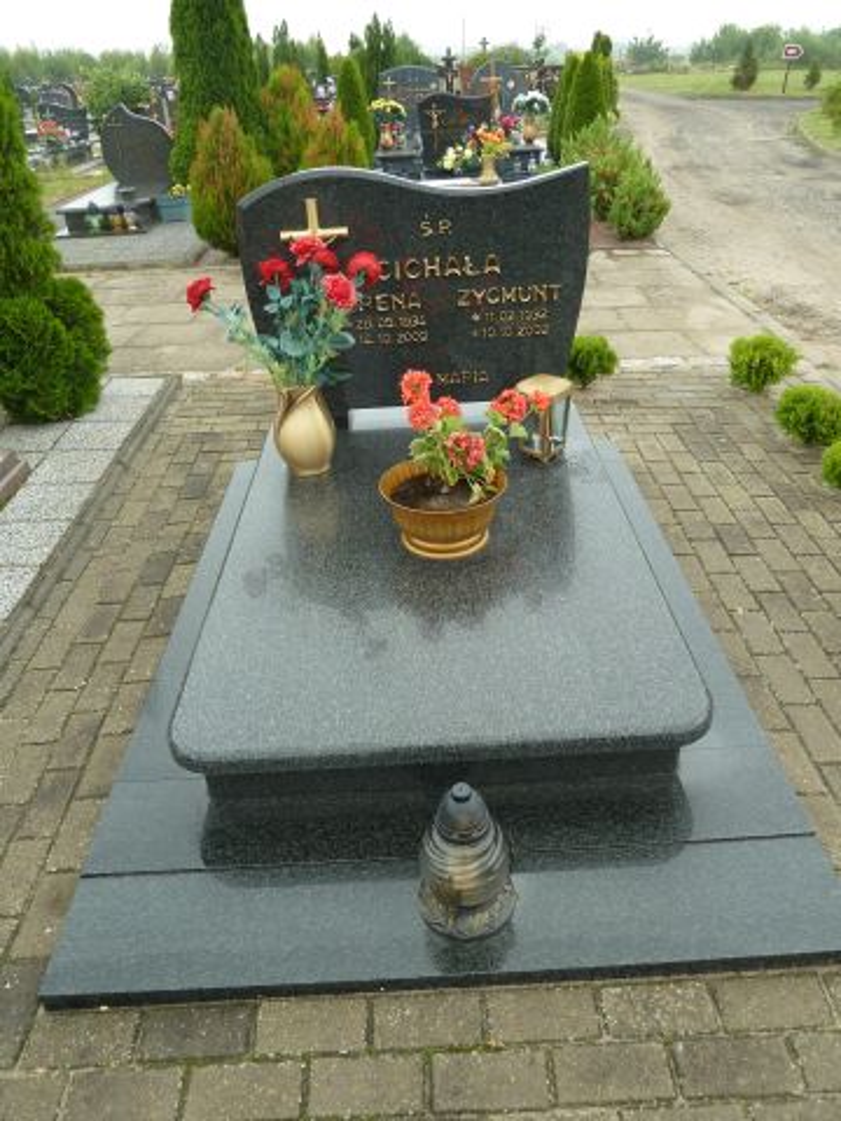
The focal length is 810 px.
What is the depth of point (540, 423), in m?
2.534
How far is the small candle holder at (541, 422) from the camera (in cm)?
259.7
